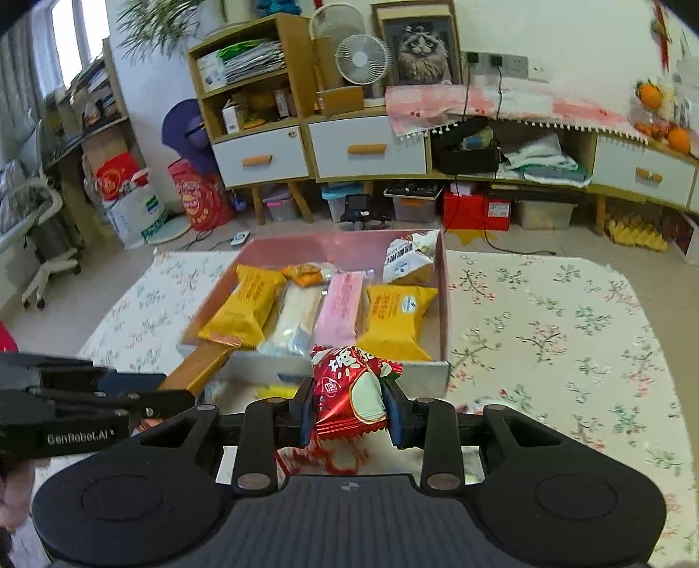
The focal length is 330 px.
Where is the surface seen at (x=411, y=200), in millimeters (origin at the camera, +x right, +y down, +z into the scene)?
(203, -365, 1038)

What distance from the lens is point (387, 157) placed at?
3.036ft

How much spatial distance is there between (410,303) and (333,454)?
14.1 centimetres

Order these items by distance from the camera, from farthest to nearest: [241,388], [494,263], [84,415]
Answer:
1. [494,263]
2. [241,388]
3. [84,415]

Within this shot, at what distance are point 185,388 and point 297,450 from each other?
0.279 feet

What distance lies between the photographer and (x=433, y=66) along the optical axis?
867mm

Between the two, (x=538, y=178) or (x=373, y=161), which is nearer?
(x=538, y=178)

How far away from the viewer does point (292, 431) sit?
90 millimetres

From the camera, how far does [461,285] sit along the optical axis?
1.145ft

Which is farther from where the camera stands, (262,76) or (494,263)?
(262,76)

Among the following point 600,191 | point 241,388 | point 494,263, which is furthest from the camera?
point 600,191

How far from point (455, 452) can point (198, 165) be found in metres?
1.380

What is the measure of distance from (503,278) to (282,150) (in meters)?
0.896

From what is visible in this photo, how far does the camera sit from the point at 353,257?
0.399 m

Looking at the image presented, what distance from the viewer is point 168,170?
3.898ft

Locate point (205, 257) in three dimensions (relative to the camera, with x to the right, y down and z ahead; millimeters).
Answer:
(-242, -85, 496)

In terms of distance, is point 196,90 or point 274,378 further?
point 196,90

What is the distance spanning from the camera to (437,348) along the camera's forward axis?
0.283 metres

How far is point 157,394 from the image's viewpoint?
148mm

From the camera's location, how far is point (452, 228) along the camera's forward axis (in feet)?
3.371

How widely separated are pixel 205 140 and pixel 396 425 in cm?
130.5

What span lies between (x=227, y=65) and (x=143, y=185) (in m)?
0.834

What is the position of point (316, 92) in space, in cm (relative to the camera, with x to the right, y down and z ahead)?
(-11.9, -73.2, 91.7)
